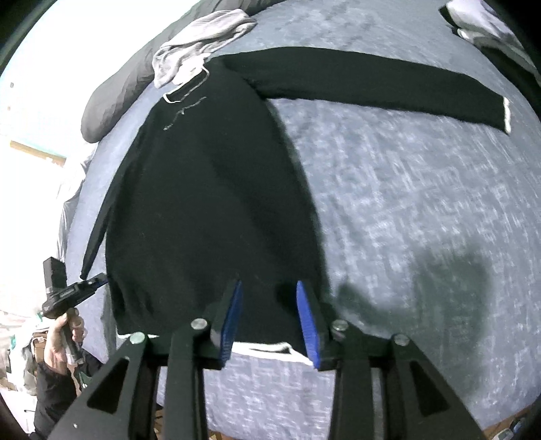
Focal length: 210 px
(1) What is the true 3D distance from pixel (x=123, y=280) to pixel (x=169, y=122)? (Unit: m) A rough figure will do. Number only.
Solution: 0.36
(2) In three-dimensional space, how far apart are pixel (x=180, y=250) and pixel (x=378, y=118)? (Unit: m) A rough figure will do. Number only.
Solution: 0.29
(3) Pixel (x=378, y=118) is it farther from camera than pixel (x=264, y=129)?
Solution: No.
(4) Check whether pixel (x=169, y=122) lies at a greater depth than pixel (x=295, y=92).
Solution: Yes.
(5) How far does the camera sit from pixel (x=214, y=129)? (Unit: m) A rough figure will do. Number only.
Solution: 0.28
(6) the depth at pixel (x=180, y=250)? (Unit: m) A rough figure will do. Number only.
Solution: 0.25
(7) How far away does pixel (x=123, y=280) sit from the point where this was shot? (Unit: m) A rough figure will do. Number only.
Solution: 0.29
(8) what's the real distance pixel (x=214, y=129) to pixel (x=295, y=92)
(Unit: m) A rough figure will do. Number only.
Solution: 0.13
